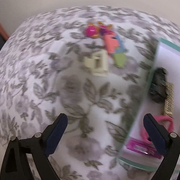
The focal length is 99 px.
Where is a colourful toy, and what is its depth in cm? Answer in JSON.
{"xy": [107, 41], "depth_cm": 22.6}
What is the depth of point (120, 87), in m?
0.204
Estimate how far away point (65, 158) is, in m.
0.158
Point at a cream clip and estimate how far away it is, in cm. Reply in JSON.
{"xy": [97, 64], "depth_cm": 19.7}
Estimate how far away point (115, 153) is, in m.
0.159
